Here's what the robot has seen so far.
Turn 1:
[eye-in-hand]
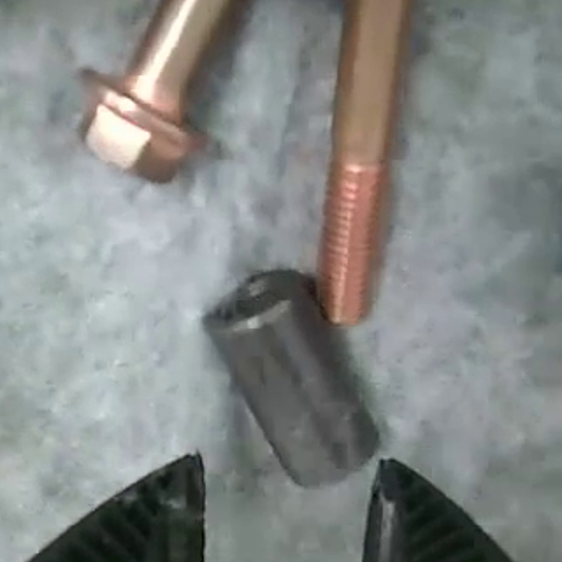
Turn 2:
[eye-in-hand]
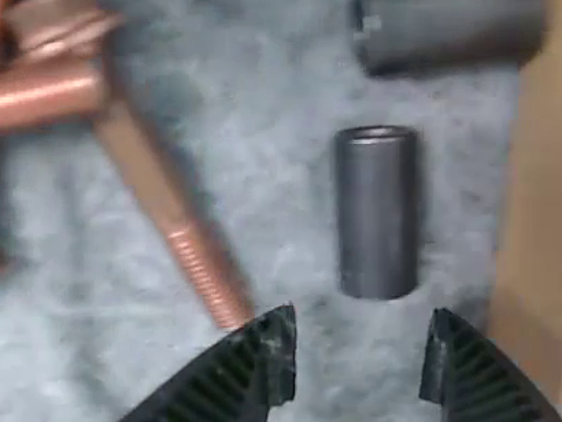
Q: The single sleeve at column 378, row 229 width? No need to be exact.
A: Somewhere near 19mm.
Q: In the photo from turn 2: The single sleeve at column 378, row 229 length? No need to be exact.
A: I'd guess 38mm.
